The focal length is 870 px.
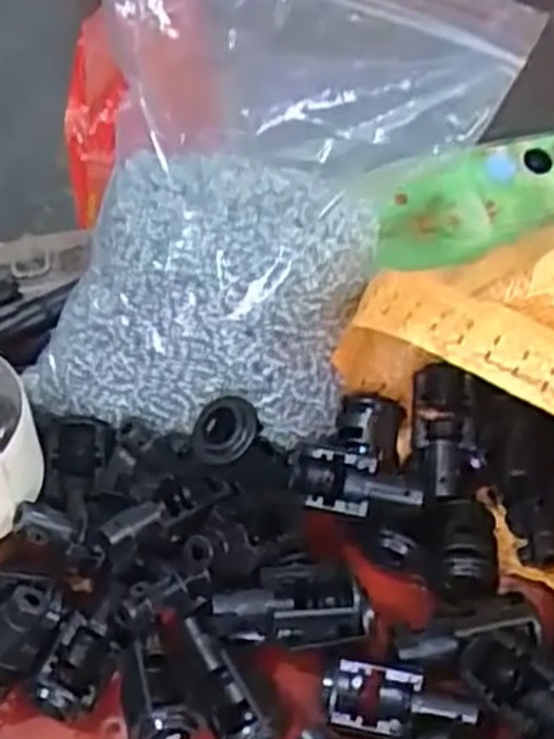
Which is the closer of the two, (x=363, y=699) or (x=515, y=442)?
(x=363, y=699)

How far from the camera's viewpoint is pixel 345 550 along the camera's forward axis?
344mm

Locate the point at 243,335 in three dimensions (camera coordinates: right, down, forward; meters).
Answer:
(-0.013, -0.013, 0.331)

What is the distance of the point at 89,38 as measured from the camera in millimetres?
718

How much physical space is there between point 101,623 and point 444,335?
0.525ft

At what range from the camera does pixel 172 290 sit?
32.9 cm

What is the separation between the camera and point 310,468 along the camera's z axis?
35.0 centimetres

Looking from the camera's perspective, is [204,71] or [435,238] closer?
[204,71]

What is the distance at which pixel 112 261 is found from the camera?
0.343m

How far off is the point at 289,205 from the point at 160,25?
0.285 ft

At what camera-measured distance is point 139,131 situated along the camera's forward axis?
1.211 feet

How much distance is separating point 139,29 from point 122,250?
0.277 ft

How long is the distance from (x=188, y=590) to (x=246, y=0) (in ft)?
0.739

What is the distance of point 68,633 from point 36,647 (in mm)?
15

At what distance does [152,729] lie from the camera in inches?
11.03

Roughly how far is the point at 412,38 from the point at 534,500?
0.621ft

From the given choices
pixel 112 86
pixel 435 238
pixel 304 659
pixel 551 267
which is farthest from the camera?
pixel 112 86

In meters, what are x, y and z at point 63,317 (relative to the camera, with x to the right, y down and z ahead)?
(-0.090, -0.021, 0.363)

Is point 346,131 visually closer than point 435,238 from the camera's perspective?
Yes

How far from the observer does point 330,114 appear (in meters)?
0.360

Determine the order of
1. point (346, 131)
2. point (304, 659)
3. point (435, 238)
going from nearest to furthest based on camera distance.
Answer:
1. point (304, 659)
2. point (346, 131)
3. point (435, 238)

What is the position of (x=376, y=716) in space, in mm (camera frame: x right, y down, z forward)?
(36, 124, 302)

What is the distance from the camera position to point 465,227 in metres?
0.430
